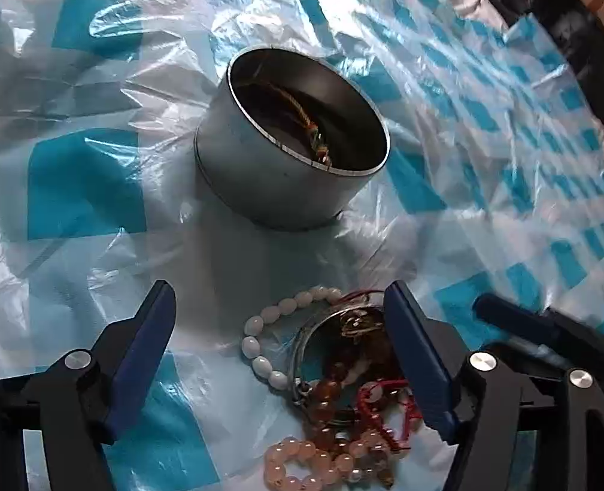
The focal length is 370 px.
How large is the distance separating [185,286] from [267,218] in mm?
56

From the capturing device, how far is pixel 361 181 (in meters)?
0.176

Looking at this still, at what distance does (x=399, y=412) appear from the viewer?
0.569ft

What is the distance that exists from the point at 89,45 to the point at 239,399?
198mm

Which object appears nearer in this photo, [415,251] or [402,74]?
[415,251]

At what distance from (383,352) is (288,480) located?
80mm

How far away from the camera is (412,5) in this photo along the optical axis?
1.698ft

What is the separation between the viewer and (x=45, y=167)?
5.46 inches

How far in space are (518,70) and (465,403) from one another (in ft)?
3.035

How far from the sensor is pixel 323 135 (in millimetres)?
222

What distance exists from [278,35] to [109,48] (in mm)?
164

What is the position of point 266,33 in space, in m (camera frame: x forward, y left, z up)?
(0.274, 0.028, 0.178)

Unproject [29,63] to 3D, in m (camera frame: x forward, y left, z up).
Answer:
(0.137, 0.143, 0.090)

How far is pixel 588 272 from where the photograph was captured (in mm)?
345

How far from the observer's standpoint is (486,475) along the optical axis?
0.158ft

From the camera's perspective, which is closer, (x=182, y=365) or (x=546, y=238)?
(x=182, y=365)

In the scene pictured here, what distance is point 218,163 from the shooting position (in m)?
0.174

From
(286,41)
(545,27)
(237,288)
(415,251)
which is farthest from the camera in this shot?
(545,27)

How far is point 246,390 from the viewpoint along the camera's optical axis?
14.6 centimetres

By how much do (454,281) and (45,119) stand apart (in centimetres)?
26.9

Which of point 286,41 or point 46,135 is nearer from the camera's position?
point 46,135

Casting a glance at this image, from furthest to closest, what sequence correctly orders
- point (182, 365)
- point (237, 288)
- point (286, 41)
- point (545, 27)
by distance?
point (545, 27)
point (286, 41)
point (237, 288)
point (182, 365)

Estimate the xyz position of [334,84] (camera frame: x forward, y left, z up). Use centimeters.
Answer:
(21.6, -2.2, 10.0)
